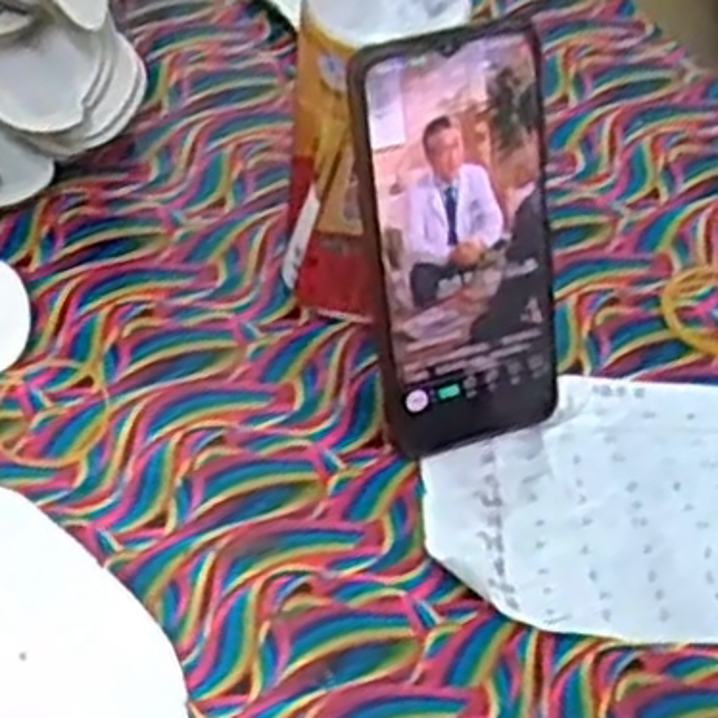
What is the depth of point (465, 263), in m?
0.496
